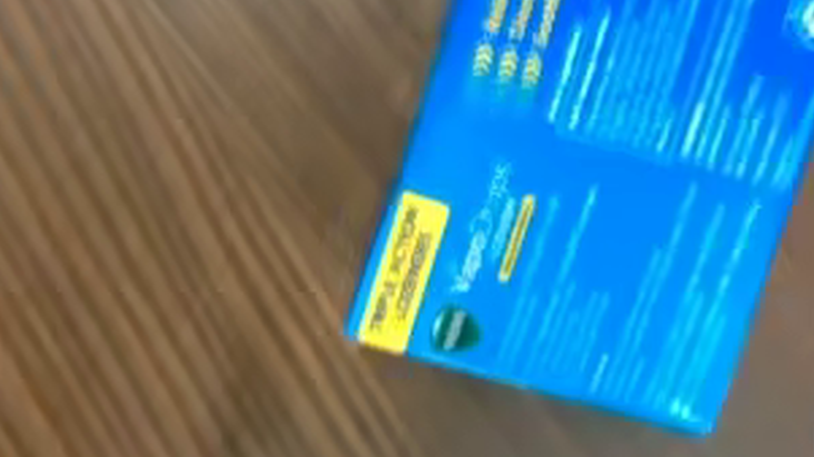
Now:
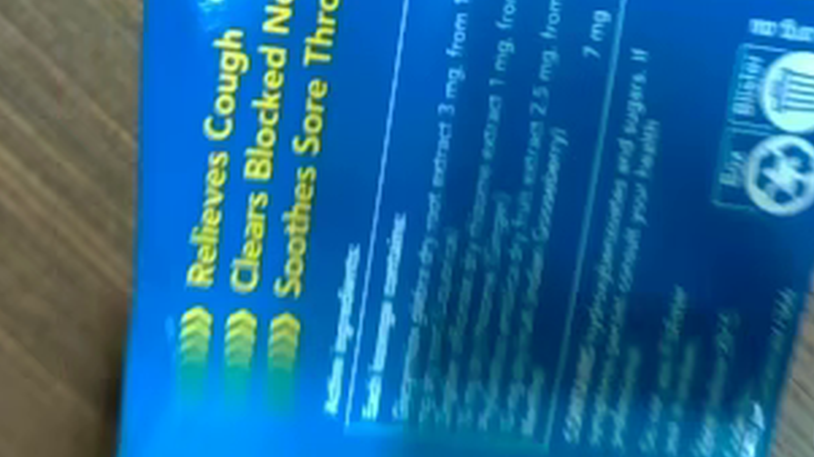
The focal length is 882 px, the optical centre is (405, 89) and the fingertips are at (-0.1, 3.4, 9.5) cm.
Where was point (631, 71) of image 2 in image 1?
out of view
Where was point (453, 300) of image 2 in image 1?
[630, 63]
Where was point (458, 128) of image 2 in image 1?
out of view
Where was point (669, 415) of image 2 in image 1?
[742, 152]
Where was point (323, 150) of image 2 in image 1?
out of view
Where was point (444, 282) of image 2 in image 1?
[627, 51]
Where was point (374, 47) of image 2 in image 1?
out of view
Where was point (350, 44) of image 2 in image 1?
out of view
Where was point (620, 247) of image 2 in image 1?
[728, 46]
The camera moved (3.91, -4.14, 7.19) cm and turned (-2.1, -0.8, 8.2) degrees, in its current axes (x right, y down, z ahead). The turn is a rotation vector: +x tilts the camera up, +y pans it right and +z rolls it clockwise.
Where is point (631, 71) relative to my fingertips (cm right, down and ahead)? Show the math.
Same point in image 1: out of view, so can't triangulate
Depth ≈ 9.6 cm
Right of the camera = (x - centre x) × depth / focal length = (631 - 405) × 9.6 / 882 = 2.5 cm
Down from the camera = (y - centre y) × depth / focal length = (71 - 89) × 9.6 / 882 = -0.2 cm
From the fingertips = (right, down, depth) - fingertips = (2.5, -0.2, 9.6) - (-0.1, 3.4, 9.5) = (2.6, -3.6, 0.1) cm
Between the fingers? no
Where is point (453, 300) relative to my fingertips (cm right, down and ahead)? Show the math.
Same point in image 1: (630, 63)
Lens distortion: small
With the camera's turn undone = (630, 63) rotated by (2.1, 0.8, -8.2) degrees = (635, -2)
Parallax in y = -2 - 300 = -302 px
Pixels from centre = -2 - 89 = -91 px
Depth = (focal length × move down - pixels from centre × move ahead) / parallax = (882 × (-4.14) - (-91) × 7.19) / (-302) = (-3651.48 - (-654.29)) / (-302) = -2997.19 / (-302) = 9.9 cm
Right of the camera = (x - centre x) × depth / focal length = (453 - 405) × 9.9 / 882 = 0.5 cm
Down from the camera = (y - centre y) × depth / focal length = (300 - 89) × 9.9 / 882 = 2.4 cm
From the fingertips = (right, down, depth) - fingertips = (0.5, 2.4, 9.9) - (-0.1, 3.4, 9.5) = (0.6, -1.0, 0.4) cm
Between the fingers? maybe
